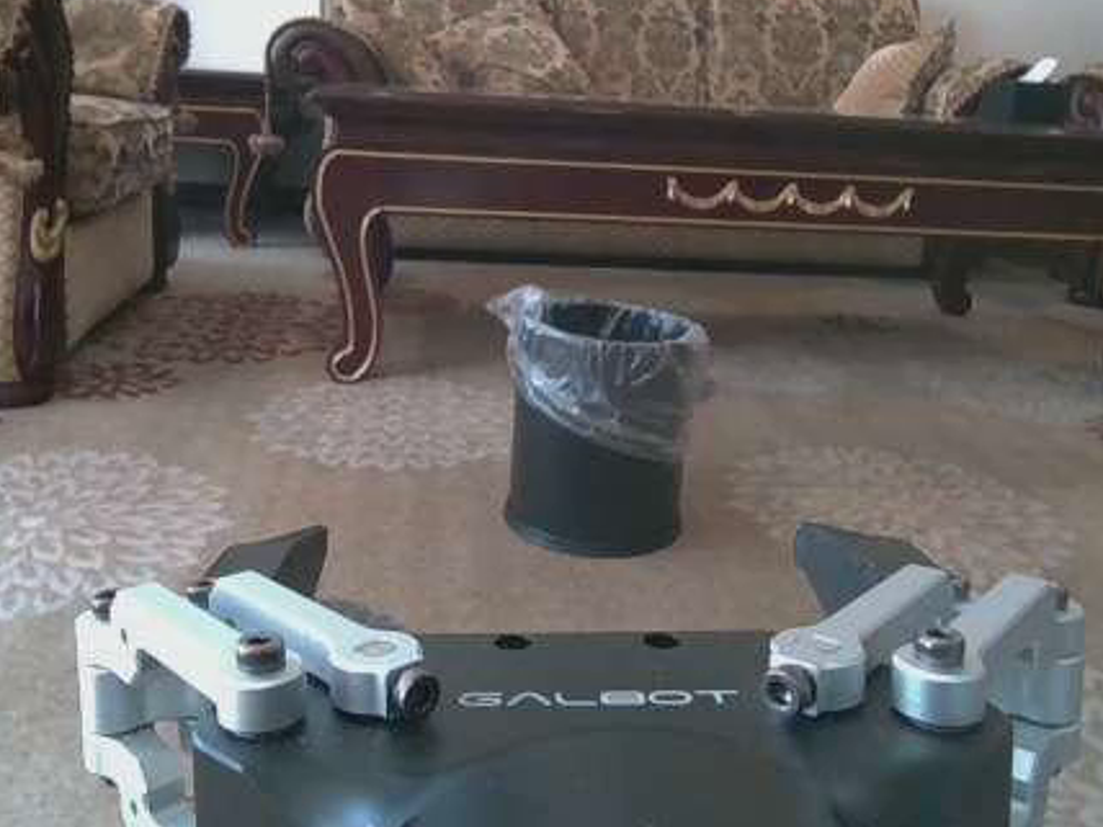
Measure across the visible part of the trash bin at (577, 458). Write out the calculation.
Real size ≈ 33.0 cm
Opposite edges: (561, 549), (605, 303)
Apparent size = √((605 - 561)² + (549 - 303)²) = 250 px
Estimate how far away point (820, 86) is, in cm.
349.9
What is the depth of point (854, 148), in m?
1.797
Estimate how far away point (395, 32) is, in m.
2.968
